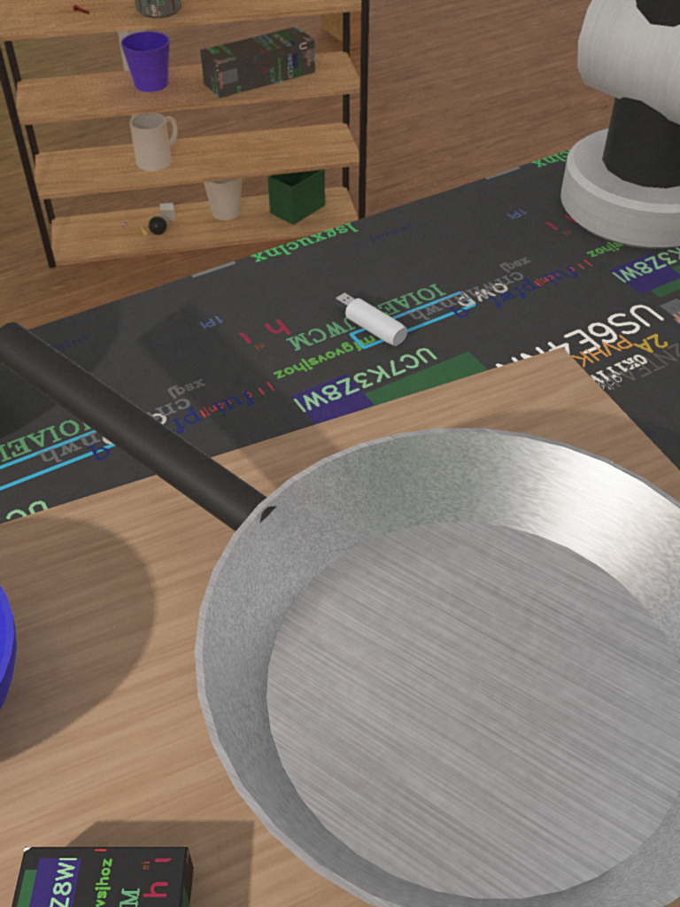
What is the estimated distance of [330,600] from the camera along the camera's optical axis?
1.521 feet

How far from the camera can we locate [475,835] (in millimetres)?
385

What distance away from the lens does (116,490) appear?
0.52 metres

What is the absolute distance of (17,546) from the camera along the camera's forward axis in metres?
0.49

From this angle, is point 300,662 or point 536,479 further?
point 536,479

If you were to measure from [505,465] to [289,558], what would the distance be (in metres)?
0.12

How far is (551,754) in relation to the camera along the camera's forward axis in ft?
1.34

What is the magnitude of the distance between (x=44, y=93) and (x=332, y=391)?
1560mm

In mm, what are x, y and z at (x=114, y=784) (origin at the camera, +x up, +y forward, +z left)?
(-137, 405, 94)

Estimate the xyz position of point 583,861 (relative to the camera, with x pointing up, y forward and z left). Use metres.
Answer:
(-0.158, 0.378, -0.094)

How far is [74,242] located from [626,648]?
184.7cm

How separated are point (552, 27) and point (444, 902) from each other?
9.589 feet

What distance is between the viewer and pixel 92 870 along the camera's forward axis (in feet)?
1.18

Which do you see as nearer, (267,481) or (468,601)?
(468,601)

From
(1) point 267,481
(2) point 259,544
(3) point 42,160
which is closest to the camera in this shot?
(2) point 259,544

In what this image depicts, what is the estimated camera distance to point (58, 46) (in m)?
2.77

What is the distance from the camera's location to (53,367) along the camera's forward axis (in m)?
0.48

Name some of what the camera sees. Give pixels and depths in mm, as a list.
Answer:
- pan [436, 657]: 442 mm
